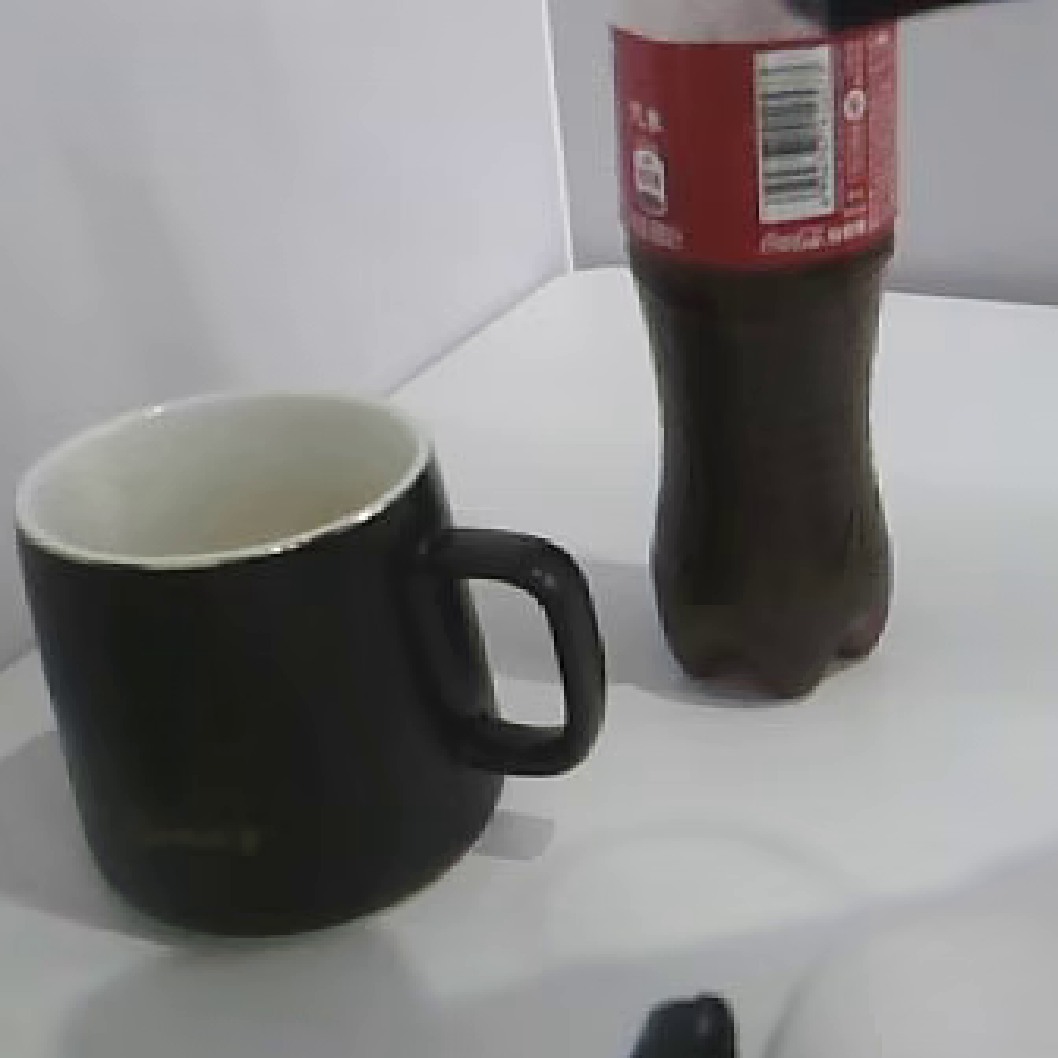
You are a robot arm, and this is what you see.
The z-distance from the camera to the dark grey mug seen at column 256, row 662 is 292 mm.
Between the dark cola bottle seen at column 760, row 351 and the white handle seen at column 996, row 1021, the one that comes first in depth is the white handle.
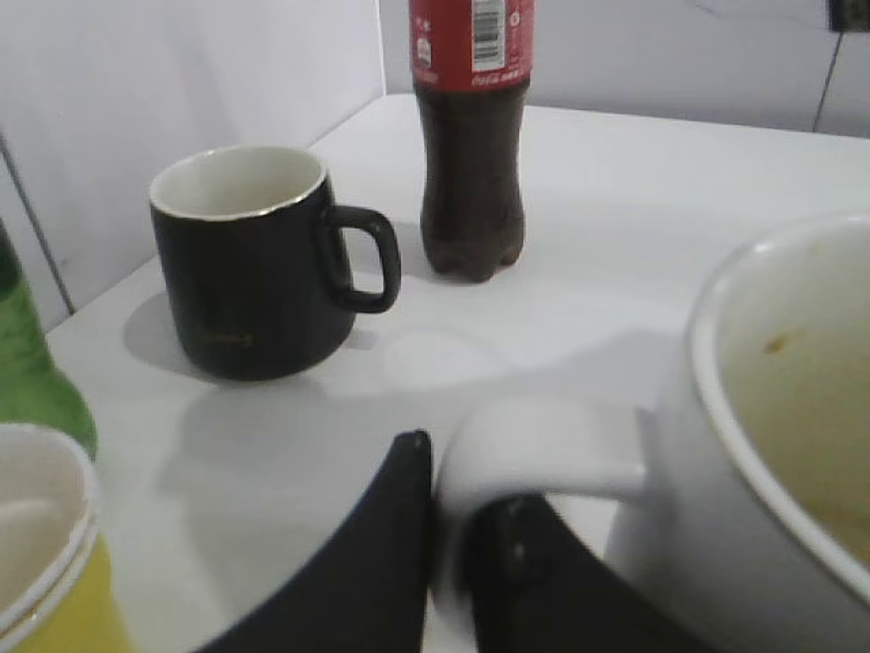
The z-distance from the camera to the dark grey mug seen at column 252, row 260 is 292 mm.
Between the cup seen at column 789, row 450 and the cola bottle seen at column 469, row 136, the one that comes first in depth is the cup.
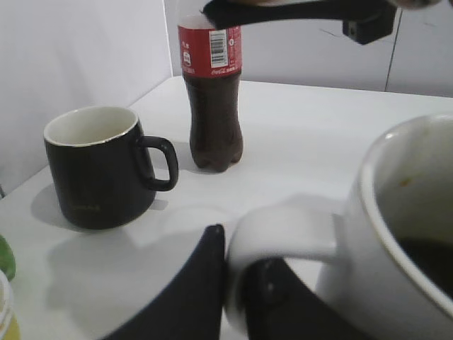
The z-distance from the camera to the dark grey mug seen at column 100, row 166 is 292 mm.
